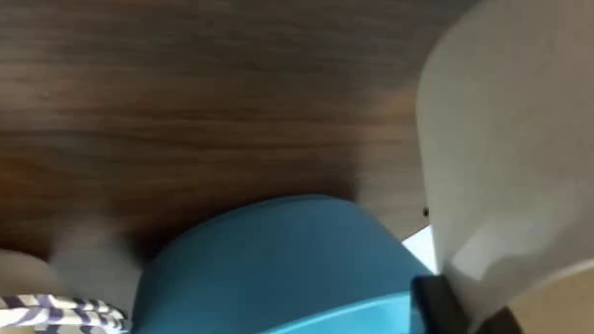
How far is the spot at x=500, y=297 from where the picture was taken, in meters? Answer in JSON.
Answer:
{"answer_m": 0.139}
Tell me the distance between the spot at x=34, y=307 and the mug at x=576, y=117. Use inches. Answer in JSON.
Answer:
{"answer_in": 7.2}
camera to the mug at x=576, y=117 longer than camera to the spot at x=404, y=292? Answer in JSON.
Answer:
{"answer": false}
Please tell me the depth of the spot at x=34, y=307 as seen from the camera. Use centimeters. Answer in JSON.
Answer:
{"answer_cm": 24.1}
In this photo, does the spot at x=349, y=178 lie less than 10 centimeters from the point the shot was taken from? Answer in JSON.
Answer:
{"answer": false}
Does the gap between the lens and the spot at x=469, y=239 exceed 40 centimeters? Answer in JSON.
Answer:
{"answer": false}
